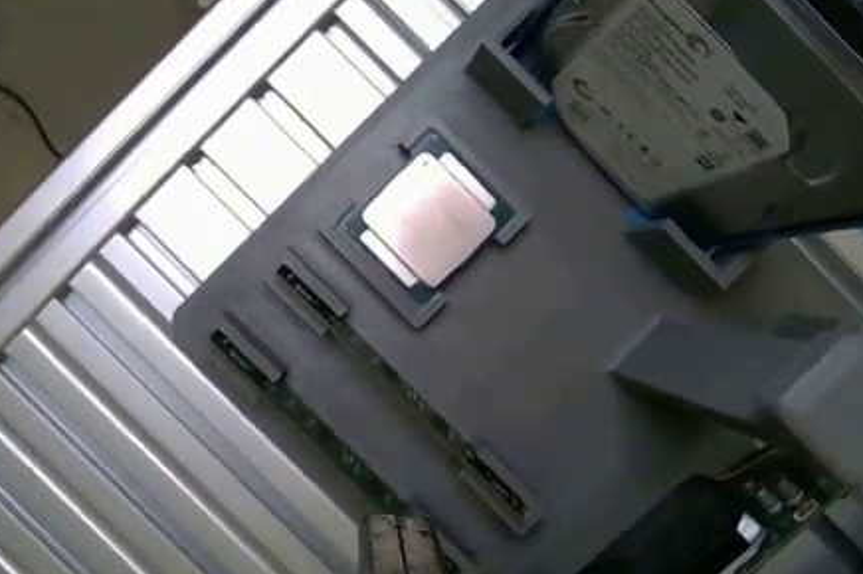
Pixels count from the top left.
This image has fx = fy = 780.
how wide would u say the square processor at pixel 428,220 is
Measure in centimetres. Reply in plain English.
Close to 4.8 cm.
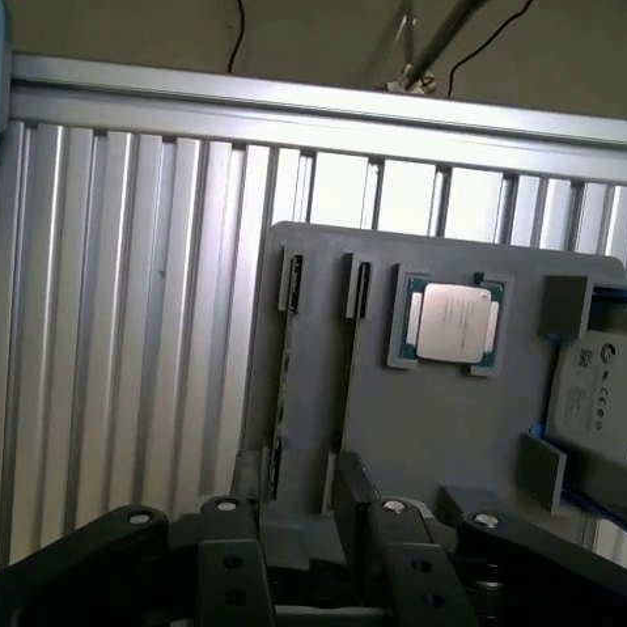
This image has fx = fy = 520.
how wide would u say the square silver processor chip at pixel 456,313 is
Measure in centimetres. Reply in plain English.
Close to 3.9 cm.
